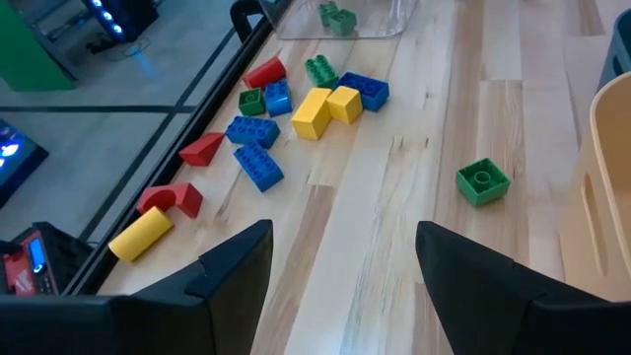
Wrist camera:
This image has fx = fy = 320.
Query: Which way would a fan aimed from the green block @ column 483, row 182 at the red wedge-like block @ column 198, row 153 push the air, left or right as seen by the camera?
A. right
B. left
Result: B. left
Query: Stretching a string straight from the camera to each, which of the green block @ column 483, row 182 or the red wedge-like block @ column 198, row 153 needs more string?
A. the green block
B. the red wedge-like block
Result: B. the red wedge-like block
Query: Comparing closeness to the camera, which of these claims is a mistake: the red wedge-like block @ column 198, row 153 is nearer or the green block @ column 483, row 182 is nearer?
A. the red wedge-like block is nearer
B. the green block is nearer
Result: A. the red wedge-like block is nearer
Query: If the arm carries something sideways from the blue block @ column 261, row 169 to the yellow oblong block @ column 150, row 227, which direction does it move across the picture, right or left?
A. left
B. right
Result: A. left
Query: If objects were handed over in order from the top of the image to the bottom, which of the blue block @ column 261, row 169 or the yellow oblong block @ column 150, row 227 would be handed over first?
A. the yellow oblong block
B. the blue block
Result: B. the blue block
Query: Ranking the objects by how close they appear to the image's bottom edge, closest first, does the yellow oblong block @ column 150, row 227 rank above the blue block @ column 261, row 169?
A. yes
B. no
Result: A. yes
